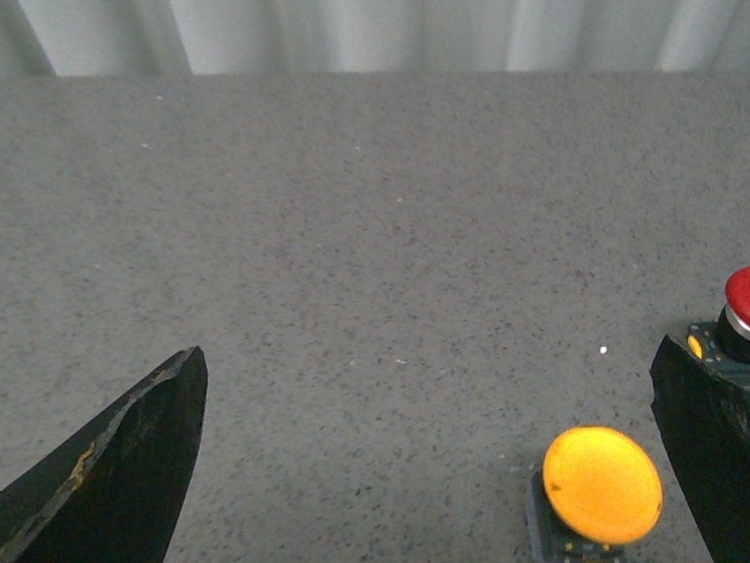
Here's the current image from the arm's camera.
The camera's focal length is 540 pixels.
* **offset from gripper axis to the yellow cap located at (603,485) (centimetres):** right: 7, down: 9
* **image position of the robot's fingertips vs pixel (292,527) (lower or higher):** higher
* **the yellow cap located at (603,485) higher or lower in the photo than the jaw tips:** lower
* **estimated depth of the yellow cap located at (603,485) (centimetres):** 18
